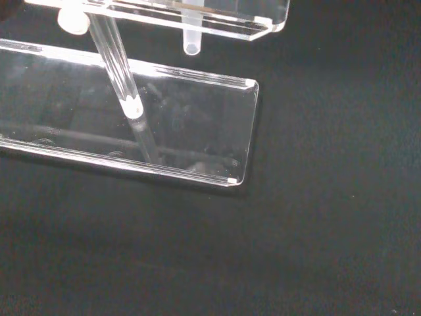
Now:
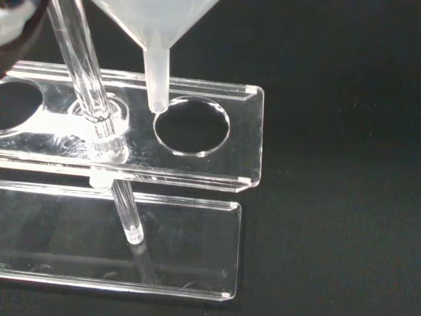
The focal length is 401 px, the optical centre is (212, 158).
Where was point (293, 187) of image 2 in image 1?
[324, 66]
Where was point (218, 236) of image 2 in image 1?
[229, 117]
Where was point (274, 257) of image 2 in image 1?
[291, 143]
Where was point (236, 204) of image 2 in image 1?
[253, 82]
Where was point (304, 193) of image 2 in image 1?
[336, 74]
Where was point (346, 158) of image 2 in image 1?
[393, 34]
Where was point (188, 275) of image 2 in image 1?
[192, 157]
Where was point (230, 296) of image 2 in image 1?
[237, 182]
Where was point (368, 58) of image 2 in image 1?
out of view
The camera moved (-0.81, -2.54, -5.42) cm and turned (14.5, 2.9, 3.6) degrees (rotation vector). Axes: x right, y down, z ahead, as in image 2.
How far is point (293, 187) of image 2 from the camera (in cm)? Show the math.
In image 1: (324, 66)
Lens distortion: small
Corrected for the turn = (324, 66) rotated by (-14.5, -2.9, -3.6) degrees = (297, 164)
Shift in y = 164 − 187 = -23 px
Pixels from centre = 164 − 158 = 6 px
Depth = (focal length × move down − pixels from centre × move ahead) ÷ shift = (401 × (-2.54) − 6 × (-5.42)) ÷ (-23) = (-1018.54 − (-32.52)) ÷ (-23) = -986.02 ÷ (-23) = 42.9 cm
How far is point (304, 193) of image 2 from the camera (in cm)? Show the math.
In image 1: (336, 74)
Lens distortion: small
Corrected for the turn = (336, 74) rotated by (-14.5, -2.9, -3.6) degrees = (309, 170)
Shift in y = 170 − 193 = -23 px
Pixels from centre = 170 − 158 = 12 px
Depth = (focal length × move down − pixels from centre × move ahead) ÷ shift = (401 × (-2.54) − 12 × (-5.42)) ÷ (-23) = (-1018.54 − (-65.04)) ÷ (-23) = -953.5 ÷ (-23) = 41.5 cm
